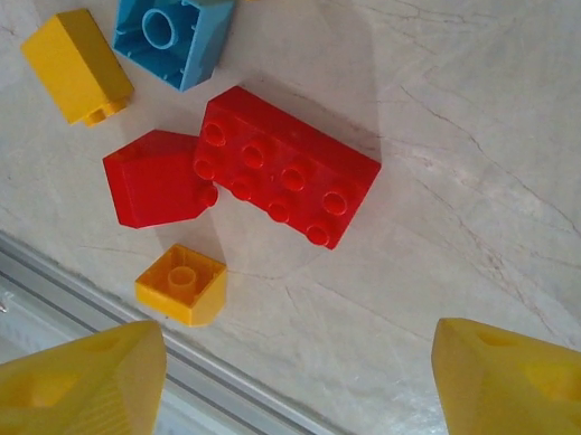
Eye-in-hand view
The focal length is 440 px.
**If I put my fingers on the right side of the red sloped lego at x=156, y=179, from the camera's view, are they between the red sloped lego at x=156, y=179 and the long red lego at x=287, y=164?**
yes

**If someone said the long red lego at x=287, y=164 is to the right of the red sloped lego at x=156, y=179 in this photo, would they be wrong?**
no

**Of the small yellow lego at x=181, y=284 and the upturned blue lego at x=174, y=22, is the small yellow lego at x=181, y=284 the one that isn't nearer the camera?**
yes

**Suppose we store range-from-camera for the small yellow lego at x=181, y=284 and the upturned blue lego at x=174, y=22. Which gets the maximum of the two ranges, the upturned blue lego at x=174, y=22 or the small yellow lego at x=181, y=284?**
the small yellow lego

